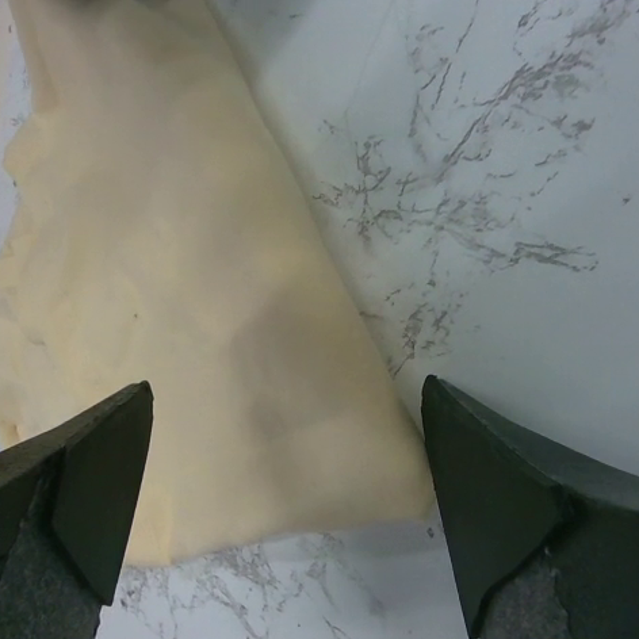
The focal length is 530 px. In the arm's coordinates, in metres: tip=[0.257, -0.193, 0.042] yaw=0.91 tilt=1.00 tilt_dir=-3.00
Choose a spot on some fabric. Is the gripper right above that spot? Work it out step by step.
Fabric: at (164, 261)
Spot straight below the gripper: (335, 375)
Offset right in the image: about -0.083 m
Offset up in the image: about 0.028 m
Image right, in the arm's axes = (cos(yaw), sin(yaw)) = (cos(0.91), sin(0.91)) = (0.614, 0.790)
Image up, in the arm's axes = (-sin(yaw), cos(yaw)) = (-0.790, 0.614)
Move = offset right * image right + offset up * image up = -0.083 * (0.614, 0.790) + 0.028 * (-0.790, 0.614) = (-0.073, -0.048) m
Goal = tip + move = (0.257, -0.193) + (-0.073, -0.048) = (0.184, -0.241) m
Length of the move = sqrt((-0.073)^2 + (-0.048)^2) = 0.087 m
Lined up (within 0.02 m)? 0.087 >= 0.02, so no
